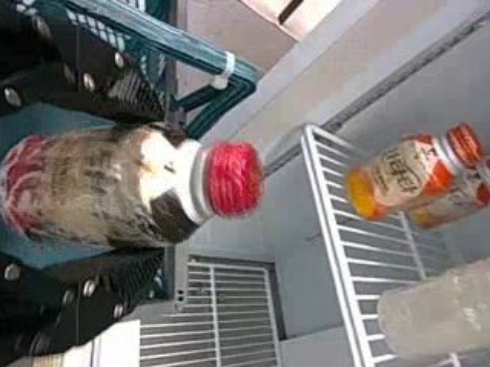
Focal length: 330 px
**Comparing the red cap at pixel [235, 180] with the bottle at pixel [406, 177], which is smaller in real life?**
The red cap.

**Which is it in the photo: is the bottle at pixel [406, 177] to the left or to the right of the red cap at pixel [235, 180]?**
Right.

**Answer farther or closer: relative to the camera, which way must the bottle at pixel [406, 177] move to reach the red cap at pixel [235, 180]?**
Closer.

